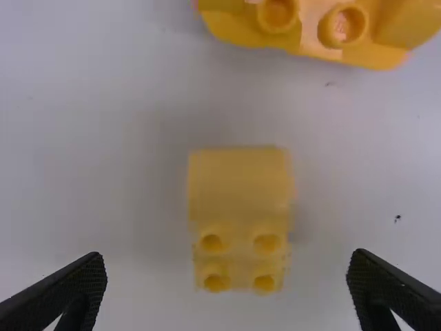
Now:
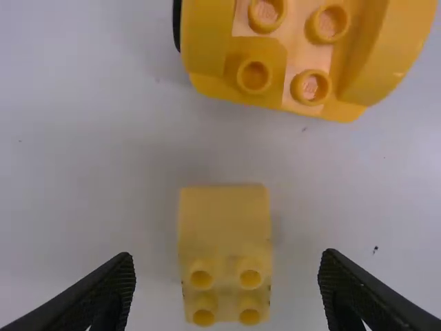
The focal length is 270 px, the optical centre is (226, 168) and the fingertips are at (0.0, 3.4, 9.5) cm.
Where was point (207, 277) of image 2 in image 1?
[219, 242]
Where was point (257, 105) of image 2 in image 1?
[279, 48]
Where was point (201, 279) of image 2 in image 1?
[213, 244]
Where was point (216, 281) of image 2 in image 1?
[229, 246]
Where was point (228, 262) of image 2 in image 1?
[241, 227]
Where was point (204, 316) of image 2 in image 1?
[216, 282]
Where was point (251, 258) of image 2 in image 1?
[266, 224]
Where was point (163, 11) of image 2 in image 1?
out of view
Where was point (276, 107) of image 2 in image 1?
[302, 52]
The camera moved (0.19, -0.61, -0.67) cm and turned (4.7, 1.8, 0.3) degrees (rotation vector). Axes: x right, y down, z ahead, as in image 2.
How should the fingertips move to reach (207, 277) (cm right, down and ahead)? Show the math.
In image 1: (219, 242)
Lens distortion: small, but there's too little parallax to triangulate reliably
Depth by eye ≈ 8.3 cm
Right of the camera = (x − centre x) × depth ÷ focal length = (207 − 226) × 8.3 ÷ 270 = -0.6 cm
Down from the camera = (y − centre y) × depth ÷ focal length = (277 − 168) × 8.3 ÷ 270 = 3.4 cm
Offset = (right, down, depth) − fingertips = (-0.6, 3.4, 8.3) − (0.0, 3.4, 9.5) = (-0.6, 0.0, -1.2) cm
Is that point where the fingertips would close? yes
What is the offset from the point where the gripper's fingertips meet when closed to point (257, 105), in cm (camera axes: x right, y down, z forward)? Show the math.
In image 1: (279, 48)
Lens distortion: small
Corrected for the turn = (279, 48) rotated by (-4.7, -1.8, -0.3) degrees = (268, 74)
Parallax in y = 74 − 105 = -31 px
Pixels from centre = 74 − 168 = -94 px
Depth = (focal length × move down − pixels from centre × move ahead) ÷ parallax = (270 × (-0.61) − (-94) × (-0.67)) ÷ (-31) = (-164.7 − 62.98) ÷ (-31) = -227.68 ÷ (-31) = 7.3 cm
Right of the camera = (x − centre x) × depth ÷ focal length = (257 − 226) × 7.3 ÷ 270 = 0.8 cm
Down from the camera = (y − centre y) × depth ÷ focal length = (105 − 168) × 7.3 ÷ 270 = -1.7 cm
Offset = (right, down, depth) − fingertips = (0.8, -1.7, 7.3) − (0.0, 3.4, 9.5) = (0.8, -5.1, -2.2) cm
Is that point where the fingertips would close? no
